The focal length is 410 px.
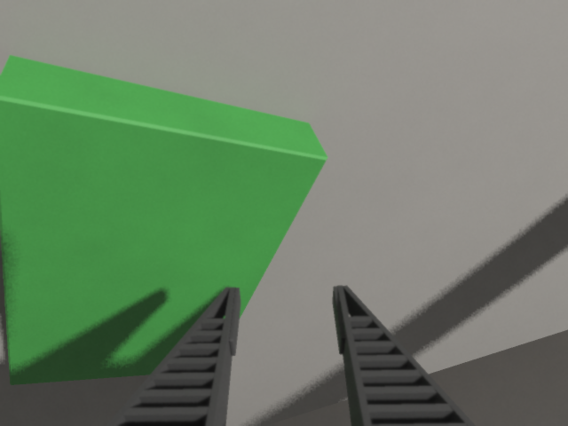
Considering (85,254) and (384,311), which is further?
(384,311)

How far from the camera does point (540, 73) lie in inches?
6.88

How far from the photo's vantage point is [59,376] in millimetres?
199

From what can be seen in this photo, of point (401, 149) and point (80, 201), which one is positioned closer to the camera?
point (80, 201)

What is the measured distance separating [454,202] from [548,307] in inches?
9.36

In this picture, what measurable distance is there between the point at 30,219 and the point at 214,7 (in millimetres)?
88

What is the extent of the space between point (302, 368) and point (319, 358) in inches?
0.73

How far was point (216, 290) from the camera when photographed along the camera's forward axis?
0.18 meters

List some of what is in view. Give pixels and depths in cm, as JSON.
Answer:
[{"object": "box", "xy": [132, 215], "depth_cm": 13.9}]

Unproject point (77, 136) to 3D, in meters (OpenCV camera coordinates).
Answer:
(-0.058, -0.022, 0.114)

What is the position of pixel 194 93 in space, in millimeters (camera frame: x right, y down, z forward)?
(-31, -41, 140)

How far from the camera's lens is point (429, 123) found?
179 millimetres

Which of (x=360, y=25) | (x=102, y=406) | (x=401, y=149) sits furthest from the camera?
(x=102, y=406)

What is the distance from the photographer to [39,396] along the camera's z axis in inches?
10.02

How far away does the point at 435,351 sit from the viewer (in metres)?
0.39

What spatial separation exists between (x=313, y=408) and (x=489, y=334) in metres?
0.19

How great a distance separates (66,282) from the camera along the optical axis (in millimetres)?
154

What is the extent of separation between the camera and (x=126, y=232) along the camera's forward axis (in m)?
0.14
